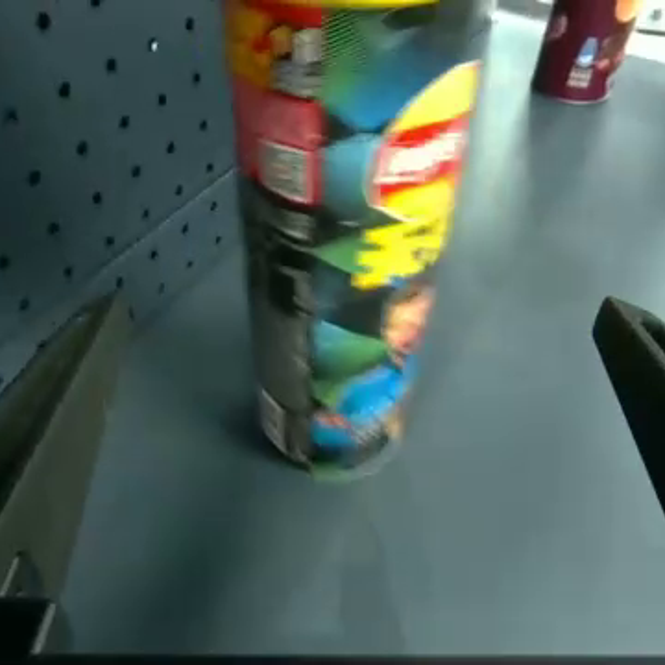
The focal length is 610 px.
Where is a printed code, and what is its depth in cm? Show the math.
Position in the image: (281, 159)
Edge pixels: (285, 146), (285, 196)
Size in pixels = 196 - 146 = 50 px
Actual size: about 1.5 cm
Distance from the camera = focal length * actual size / size in pixels = 610 * 1.5 / 50 = 18.3 cm
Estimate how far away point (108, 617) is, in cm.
23.5
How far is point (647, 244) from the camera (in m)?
0.384
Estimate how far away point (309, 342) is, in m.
0.216
